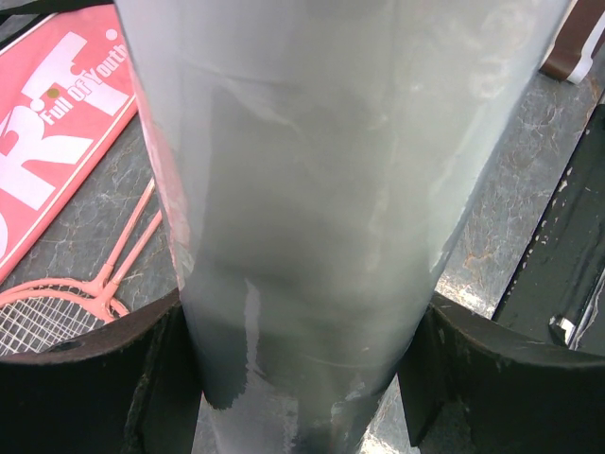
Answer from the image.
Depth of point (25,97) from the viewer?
375 millimeters
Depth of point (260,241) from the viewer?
65 millimeters
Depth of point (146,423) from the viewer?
79 millimeters
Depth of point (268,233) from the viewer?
63 millimeters
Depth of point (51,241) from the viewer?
355 millimeters
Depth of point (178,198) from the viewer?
67 millimeters
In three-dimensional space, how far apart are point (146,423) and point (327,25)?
84 millimeters
